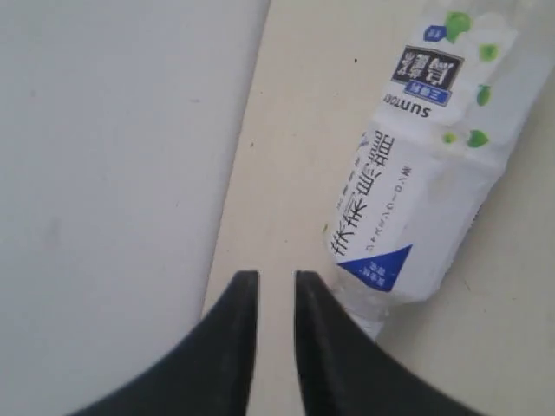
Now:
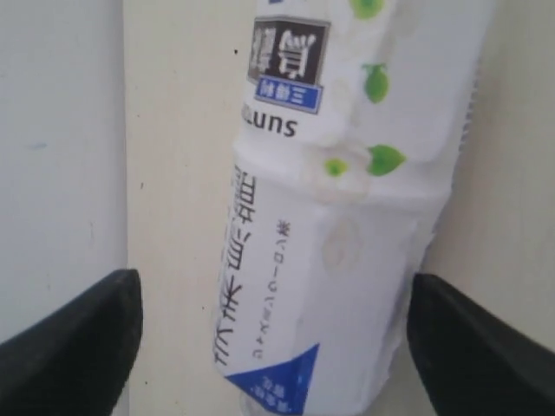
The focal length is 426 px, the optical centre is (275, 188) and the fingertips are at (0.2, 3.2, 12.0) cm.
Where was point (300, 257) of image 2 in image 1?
[414, 189]
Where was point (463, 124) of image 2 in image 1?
[520, 132]
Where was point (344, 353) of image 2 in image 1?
[426, 253]
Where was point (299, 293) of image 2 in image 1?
[407, 211]
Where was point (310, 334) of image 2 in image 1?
[409, 237]
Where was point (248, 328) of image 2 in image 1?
[366, 232]
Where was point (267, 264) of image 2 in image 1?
[389, 192]
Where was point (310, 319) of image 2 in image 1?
[412, 227]
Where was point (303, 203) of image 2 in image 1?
[424, 156]
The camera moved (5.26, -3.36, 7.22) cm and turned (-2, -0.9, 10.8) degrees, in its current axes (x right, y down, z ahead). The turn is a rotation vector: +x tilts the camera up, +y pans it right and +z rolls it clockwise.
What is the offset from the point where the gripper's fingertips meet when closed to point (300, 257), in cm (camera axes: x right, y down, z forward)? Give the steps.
Same point in image 1: (414, 189)
Lens distortion: small
Without the rotation = (414, 189) rotated by (2, 0.9, -10.8) degrees = (418, 147)
Shift in x = 418 - 300 = 118 px
Pixels from centre = 418 - 275 = 143 px
Depth = (focal length * move right - pixels from centre * move ahead) / shift = (426 * 5.26 - 143 * 7.22) / 118 = (2240.76 - 1032.46) / 118 = 1208.3 / 118 = 10.2 cm
Right of the camera = (x - centre x) * depth / focal length = (300 - 275) * 10.2 / 426 = 0.6 cm
Down from the camera = (y - centre y) * depth / focal length = (257 - 188) * 10.2 / 426 = 1.7 cm
From the fingertips = (right, down, depth) - fingertips = (0.6, 1.7, 10.2) - (0.2, 3.2, 12.0) = (0.4, -1.5, -1.8) cm
Between the fingers? no
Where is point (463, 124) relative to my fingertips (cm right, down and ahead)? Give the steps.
Same point in image 1: (520, 132)
Lens distortion: small
Without the rotation = (520, 132) rotated by (2, 0.9, -10.8) degrees = (514, 70)
Shift in y = 70 - 124 = -54 px
Pixels from centre = 70 - 188 = -118 px
Depth = (focal length * move down - pixels from centre * move ahead) / shift = (426 * (-3.36) - (-118) * 7.22) / (-54) = (-1431.36 - (-851.96)) / (-54) = -579.4 / (-54) = 10.7 cm
Right of the camera = (x - centre x) * depth / focal length = (463 - 275) * 10.7 / 426 = 4.7 cm
Down from the camera = (y - centre y) * depth / focal length = (124 - 188) * 10.7 / 426 = -1.6 cm
From the fingertips = (right, down, depth) - fingertips = (4.7, -1.6, 10.7) - (0.2, 3.2, 12.0) = (4.5, -4.8, -1.3) cm
Between the fingers? no
